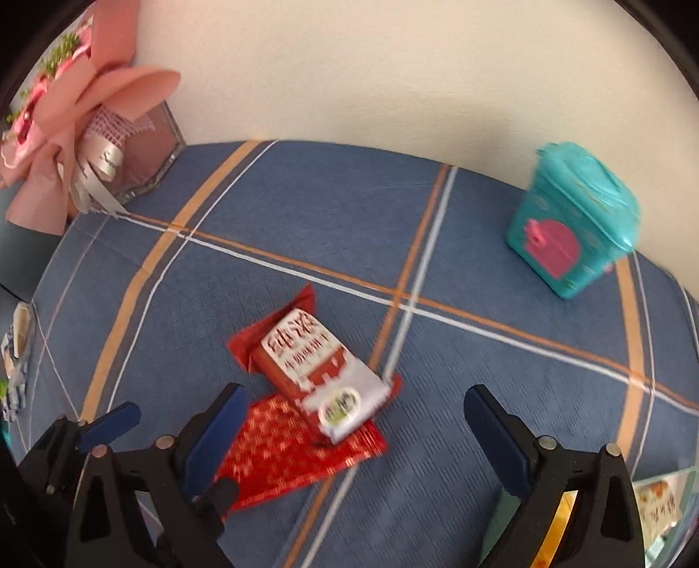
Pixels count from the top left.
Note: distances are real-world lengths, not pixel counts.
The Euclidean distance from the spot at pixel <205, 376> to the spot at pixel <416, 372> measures 0.135 metres.
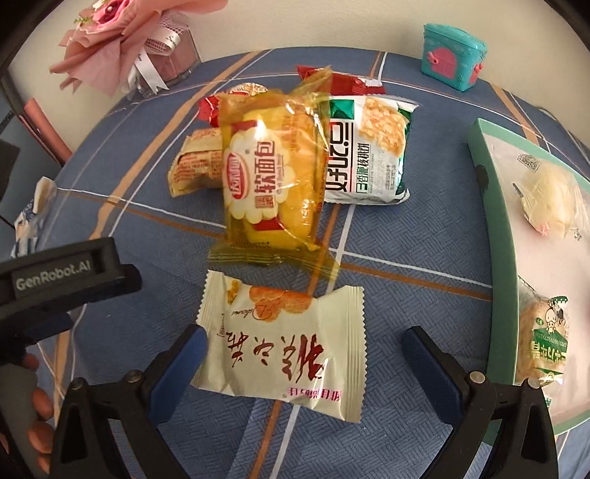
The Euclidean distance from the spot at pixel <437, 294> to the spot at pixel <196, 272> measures 0.145 metres.
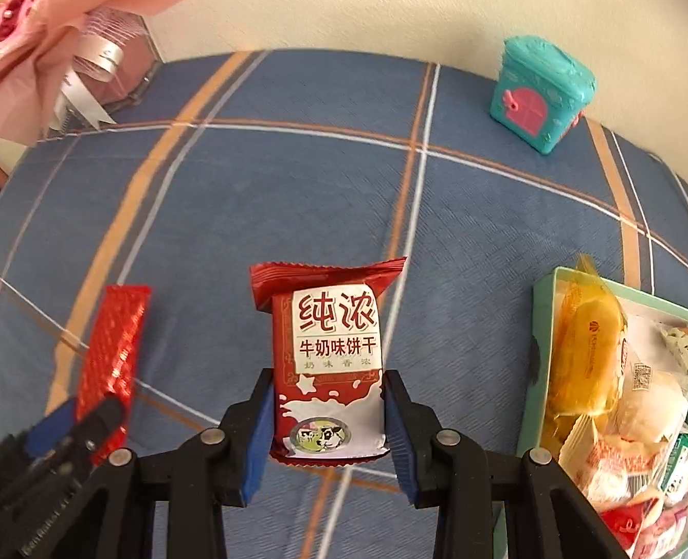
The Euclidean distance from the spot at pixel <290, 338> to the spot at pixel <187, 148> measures 0.231 metres.
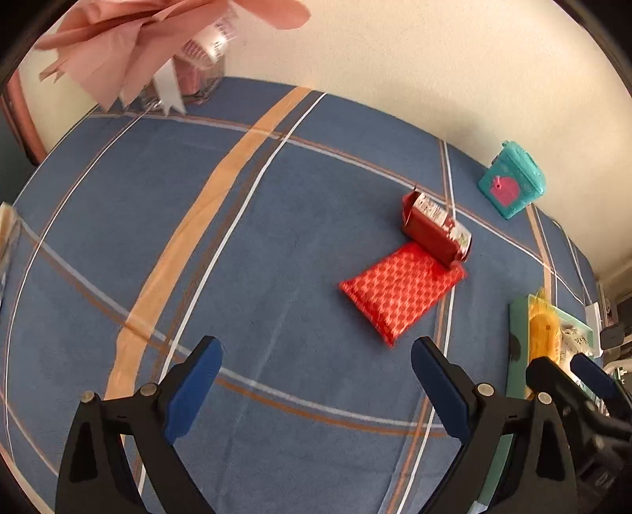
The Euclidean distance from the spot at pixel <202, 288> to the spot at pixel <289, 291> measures 0.064 metres.
